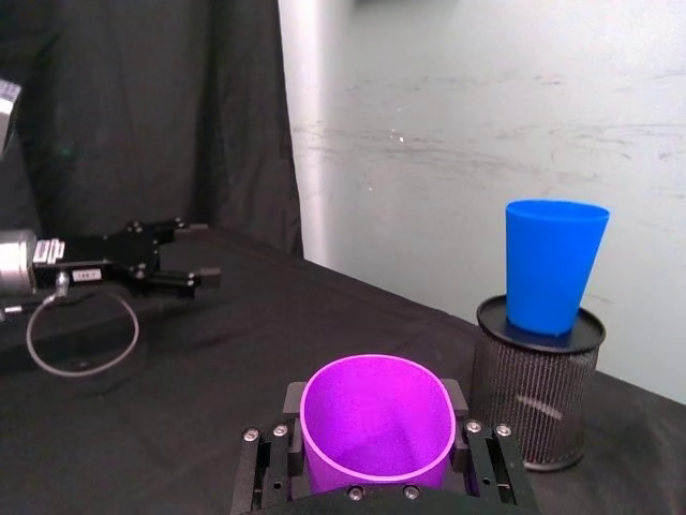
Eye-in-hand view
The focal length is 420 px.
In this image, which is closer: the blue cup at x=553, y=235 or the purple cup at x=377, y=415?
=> purple cup
